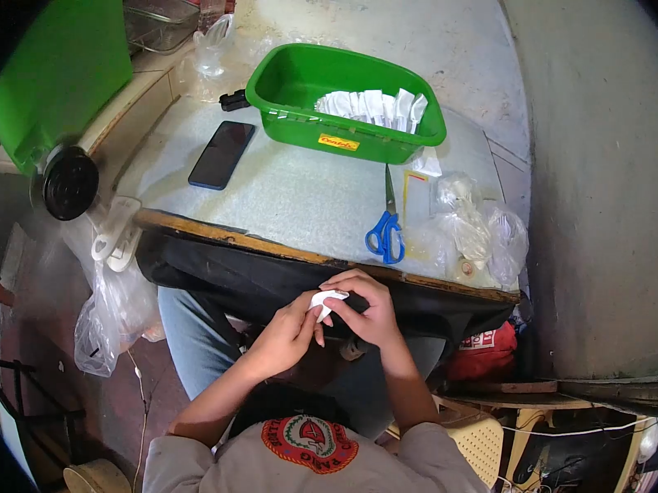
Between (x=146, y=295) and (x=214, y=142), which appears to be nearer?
(x=146, y=295)

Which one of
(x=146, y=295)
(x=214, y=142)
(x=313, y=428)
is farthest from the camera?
(x=214, y=142)

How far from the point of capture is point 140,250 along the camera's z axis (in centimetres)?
45.2

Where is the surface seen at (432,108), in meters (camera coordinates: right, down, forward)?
(0.220, -0.302, 0.455)

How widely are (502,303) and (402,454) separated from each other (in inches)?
14.42

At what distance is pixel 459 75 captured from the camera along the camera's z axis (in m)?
0.55

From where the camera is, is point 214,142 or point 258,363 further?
point 214,142

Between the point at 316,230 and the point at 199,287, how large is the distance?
1.026 ft

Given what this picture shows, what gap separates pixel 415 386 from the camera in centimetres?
35.2

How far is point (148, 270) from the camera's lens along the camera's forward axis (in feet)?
1.52

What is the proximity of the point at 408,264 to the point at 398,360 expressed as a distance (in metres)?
0.17

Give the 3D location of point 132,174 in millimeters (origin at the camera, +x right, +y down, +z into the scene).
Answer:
(-407, -151, 388)

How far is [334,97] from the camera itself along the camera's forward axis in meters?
0.47

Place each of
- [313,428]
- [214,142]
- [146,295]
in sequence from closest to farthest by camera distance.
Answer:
[313,428]
[146,295]
[214,142]

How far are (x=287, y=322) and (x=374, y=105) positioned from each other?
44.7 centimetres

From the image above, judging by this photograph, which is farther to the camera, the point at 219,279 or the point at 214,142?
the point at 214,142

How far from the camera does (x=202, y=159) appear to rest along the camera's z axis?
1.622 feet

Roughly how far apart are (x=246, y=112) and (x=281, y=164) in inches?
7.36

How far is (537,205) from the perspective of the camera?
30.77 inches

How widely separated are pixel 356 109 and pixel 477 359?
46.85 inches

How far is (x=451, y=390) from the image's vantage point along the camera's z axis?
957mm

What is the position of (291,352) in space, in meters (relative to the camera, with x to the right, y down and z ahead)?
(-0.049, 0.133, 0.297)

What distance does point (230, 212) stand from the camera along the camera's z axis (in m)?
0.41
